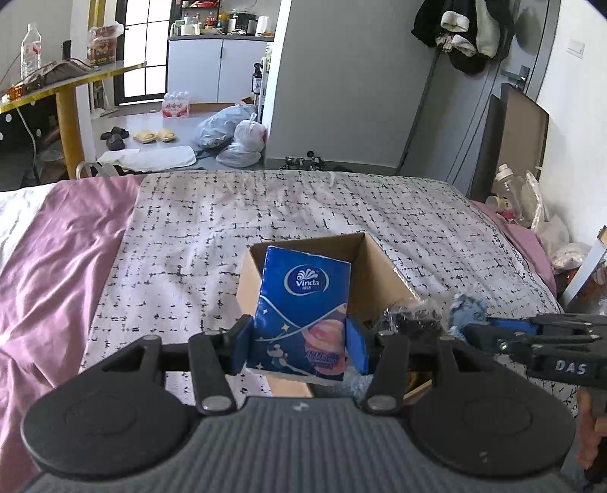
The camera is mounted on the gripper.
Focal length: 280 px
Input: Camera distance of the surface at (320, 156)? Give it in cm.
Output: 164.8 centimeters
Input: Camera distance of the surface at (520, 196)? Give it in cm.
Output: 75.5 centimeters
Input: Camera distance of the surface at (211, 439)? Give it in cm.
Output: 4.7 centimeters
